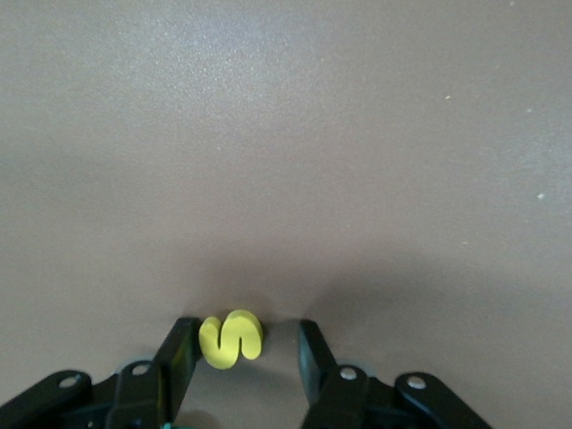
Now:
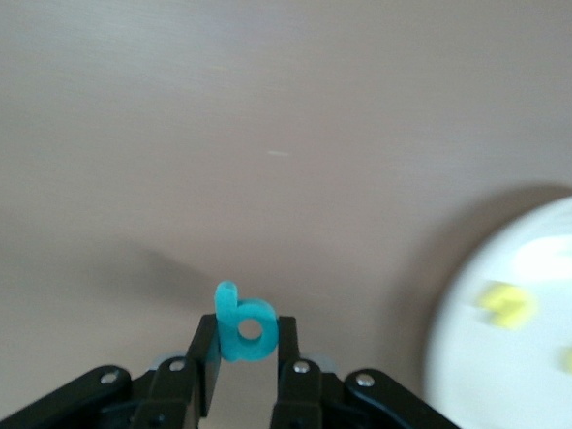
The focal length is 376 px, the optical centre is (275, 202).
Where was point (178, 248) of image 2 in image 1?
[430, 339]
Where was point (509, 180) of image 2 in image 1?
out of view
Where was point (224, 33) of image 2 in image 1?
[458, 51]
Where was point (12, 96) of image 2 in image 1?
[210, 178]
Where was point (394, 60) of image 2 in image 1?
out of view
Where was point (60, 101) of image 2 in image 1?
[265, 174]
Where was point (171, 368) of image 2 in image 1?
on the gripper
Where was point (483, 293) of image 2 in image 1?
out of view
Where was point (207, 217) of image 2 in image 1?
[464, 294]
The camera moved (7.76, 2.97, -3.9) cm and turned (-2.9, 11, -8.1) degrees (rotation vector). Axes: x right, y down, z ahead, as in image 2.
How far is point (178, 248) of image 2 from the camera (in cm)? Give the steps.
Match in image 1: (430, 339)
Lens distortion: small
Corrected for the turn = (430, 339) rotated by (2.9, -11, 8.1) degrees = (331, 325)
Shift in x = 331 - 178 = 153 px
Pixels from centre = 331 - 275 = 56 px
Depth = (focal length · move right - pixels from centre · move ahead) / shift = (376 · 7.76 - 56 · (-3.9)) / 153 = (2917.76 - (-218.4)) / 153 = 3136.16 / 153 = 20.5 cm
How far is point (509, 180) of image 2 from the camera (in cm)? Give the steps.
Match in image 1: out of view, so can't triangulate
Depth ≈ 22.3 cm
